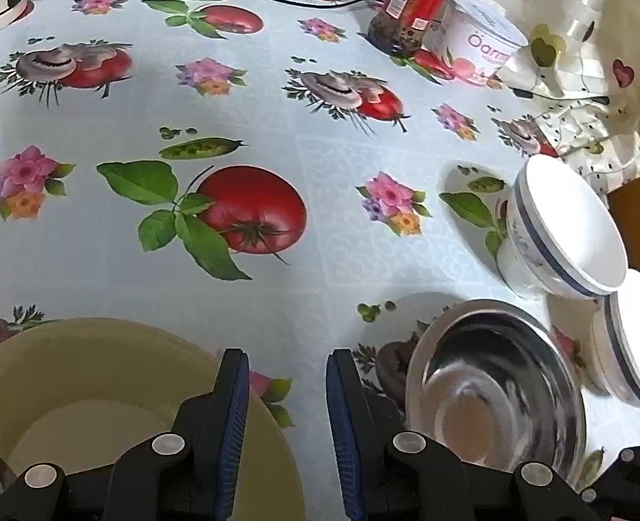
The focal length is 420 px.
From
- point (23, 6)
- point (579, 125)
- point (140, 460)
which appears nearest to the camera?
point (140, 460)

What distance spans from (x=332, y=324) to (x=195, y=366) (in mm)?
89

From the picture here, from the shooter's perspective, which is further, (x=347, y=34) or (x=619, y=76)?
(x=619, y=76)

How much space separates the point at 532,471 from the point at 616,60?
80.2 centimetres

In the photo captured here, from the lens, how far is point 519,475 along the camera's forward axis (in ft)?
0.226

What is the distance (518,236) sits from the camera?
0.842 feet

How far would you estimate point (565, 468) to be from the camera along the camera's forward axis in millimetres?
192

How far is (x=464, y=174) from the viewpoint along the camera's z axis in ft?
1.164

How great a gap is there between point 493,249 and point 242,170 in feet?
0.653

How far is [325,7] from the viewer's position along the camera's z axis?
0.464m

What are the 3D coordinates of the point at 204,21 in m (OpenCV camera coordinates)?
(-0.110, -0.237, 0.361)

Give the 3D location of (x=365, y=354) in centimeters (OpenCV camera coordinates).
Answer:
(2.5, 5.1, 22.7)

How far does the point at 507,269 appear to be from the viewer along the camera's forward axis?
0.961 ft

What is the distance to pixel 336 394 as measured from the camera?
103mm

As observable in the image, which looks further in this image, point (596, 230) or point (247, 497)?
point (596, 230)

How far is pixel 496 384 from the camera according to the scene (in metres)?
0.241

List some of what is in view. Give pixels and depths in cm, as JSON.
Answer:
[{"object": "top beige plate", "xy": [81, 379], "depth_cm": 14.5}, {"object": "white tub", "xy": [484, 41], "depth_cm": 42.5}, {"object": "steel bowl", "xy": [494, 386], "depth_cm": 24.0}, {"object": "red-lidded jar", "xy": [418, 0], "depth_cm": 38.1}, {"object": "banded white bowls", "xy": [570, 227], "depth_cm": 29.7}]

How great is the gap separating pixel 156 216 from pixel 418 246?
0.170 metres
